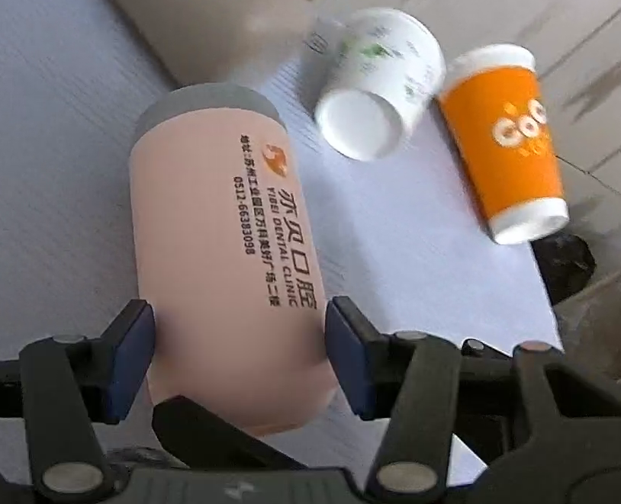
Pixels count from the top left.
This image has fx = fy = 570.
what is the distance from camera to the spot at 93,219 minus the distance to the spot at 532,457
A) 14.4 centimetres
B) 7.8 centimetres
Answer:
A
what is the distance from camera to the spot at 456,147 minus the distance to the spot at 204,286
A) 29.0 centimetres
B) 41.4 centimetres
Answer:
A
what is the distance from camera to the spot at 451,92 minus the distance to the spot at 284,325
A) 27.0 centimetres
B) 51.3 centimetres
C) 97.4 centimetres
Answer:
A
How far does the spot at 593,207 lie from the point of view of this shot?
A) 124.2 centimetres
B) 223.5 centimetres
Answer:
A
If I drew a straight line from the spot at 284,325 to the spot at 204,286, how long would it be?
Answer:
2.4 centimetres
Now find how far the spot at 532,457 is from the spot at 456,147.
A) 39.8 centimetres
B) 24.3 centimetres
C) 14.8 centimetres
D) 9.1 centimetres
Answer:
A
